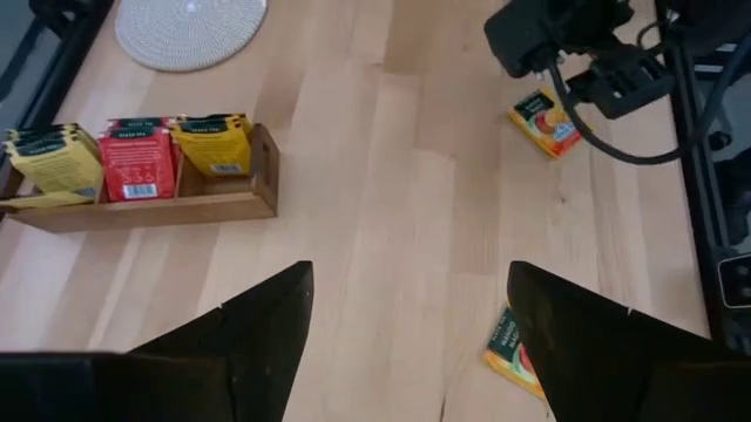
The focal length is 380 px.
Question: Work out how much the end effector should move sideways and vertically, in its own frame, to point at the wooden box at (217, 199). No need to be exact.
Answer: 0.16 m left / 0.05 m down

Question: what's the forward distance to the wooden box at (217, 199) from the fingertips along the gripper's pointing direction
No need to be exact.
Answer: 0.24 m

